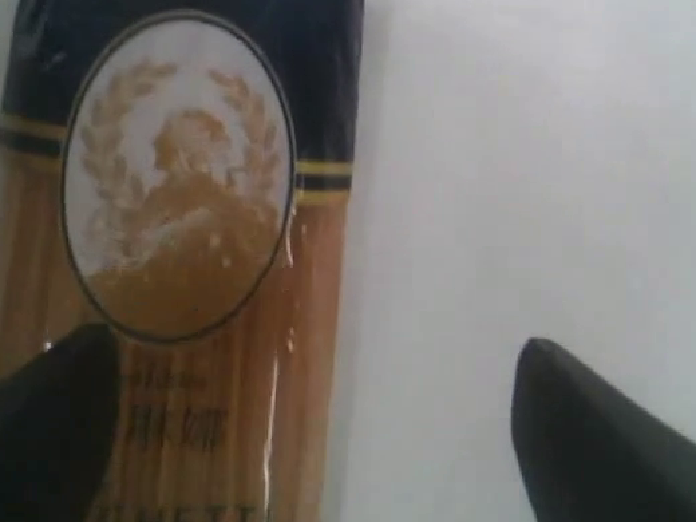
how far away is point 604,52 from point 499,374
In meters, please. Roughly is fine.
0.10 m
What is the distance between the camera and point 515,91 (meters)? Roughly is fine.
0.19 m
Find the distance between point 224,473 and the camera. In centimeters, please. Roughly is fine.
15 cm
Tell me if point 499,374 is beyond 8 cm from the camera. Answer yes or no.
yes
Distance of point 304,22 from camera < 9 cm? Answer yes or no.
no
